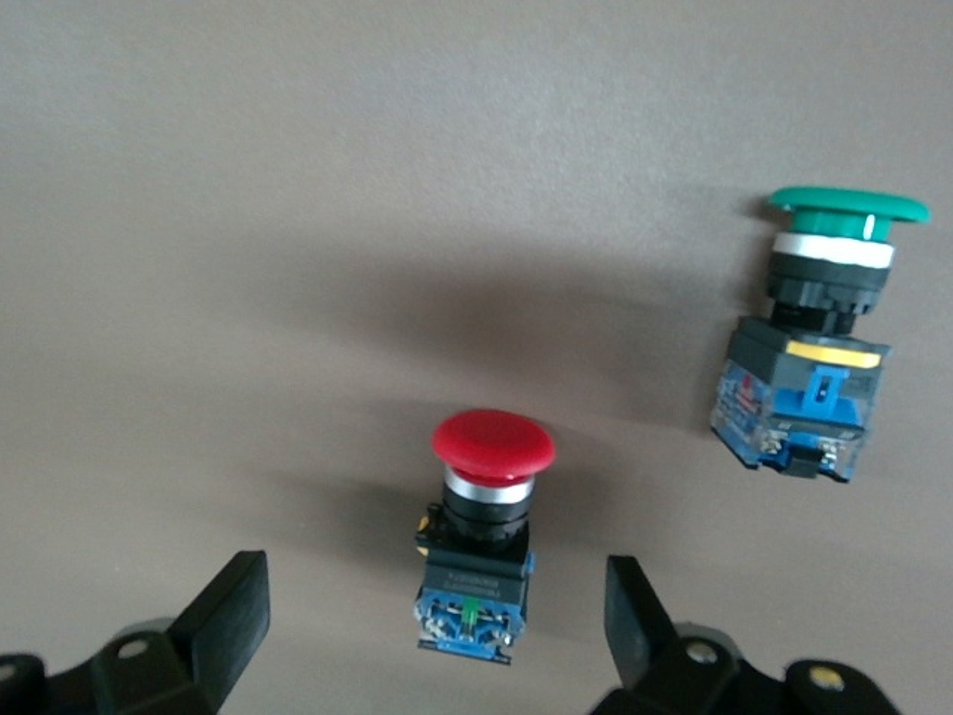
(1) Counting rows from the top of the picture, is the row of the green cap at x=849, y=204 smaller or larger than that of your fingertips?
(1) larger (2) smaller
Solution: 2
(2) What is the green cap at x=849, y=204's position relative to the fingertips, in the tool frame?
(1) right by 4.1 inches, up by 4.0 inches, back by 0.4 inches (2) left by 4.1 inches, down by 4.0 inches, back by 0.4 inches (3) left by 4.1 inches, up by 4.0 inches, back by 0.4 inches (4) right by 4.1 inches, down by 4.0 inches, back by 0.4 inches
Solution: 1
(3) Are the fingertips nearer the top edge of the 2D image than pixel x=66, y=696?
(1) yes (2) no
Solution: 1
